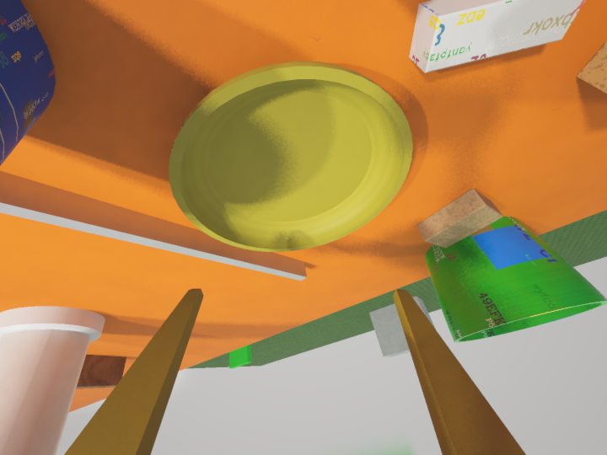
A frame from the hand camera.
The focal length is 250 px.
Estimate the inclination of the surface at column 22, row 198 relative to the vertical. 0°
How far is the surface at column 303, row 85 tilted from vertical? 60°
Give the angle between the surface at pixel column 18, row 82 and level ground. 90°
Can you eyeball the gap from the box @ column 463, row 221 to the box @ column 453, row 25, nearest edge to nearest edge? 11.7cm
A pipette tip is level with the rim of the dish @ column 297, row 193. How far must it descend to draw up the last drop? 1.7cm
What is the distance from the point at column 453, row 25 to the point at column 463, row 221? 16.1cm
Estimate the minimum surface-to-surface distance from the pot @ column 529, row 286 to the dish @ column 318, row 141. 13.5cm
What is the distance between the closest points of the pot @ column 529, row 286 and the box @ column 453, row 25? 18.2cm
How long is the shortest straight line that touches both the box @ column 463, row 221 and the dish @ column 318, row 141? 8.2cm
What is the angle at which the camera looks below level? 35°
